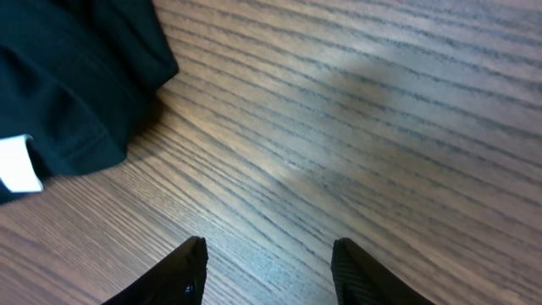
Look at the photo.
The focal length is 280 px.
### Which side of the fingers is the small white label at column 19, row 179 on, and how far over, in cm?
The horizontal offset in the image from the tool tip to the small white label at column 19, row 179 is 16.2cm left.

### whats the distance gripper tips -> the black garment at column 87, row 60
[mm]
The black garment at column 87, row 60 lies roughly 134mm from the fingertips.

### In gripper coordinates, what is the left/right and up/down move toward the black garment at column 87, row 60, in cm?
The in-plane displacement from the gripper axis to the black garment at column 87, row 60 amounts to 9.5cm left and 5.5cm up.

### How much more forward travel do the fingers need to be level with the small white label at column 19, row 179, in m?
Measured along the approach axis, the fingertips are short of the small white label at column 19, row 179 by 0.080m.

